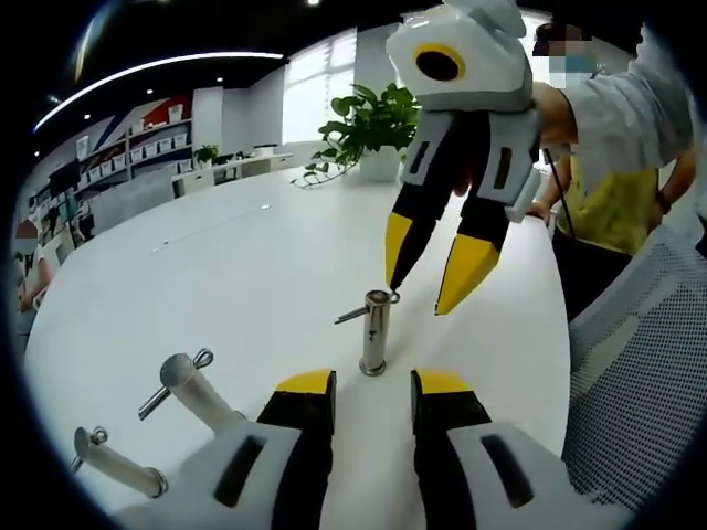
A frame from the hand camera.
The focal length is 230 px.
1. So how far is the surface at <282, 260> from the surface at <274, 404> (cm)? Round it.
Approximately 22 centimeters
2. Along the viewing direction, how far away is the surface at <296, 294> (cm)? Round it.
Approximately 22 centimeters
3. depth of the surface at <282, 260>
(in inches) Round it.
Approximately 11 inches
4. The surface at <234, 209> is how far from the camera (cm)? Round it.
Approximately 48 centimeters
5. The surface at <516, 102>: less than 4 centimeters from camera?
No
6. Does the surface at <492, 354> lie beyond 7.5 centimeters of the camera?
Yes
